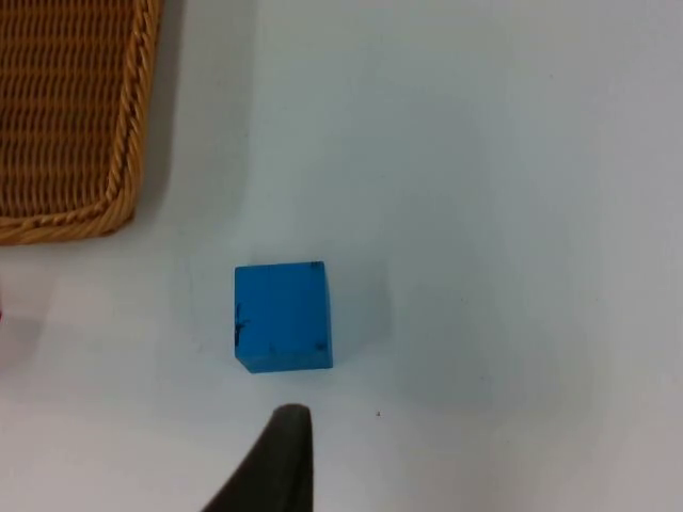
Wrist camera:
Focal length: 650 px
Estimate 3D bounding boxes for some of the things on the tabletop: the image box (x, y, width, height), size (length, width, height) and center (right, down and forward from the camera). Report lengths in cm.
- blue cube: [234, 261, 99, 112]; [5.2, 4.9, 4.9]; [-3.0, 3.8, 36.6] cm

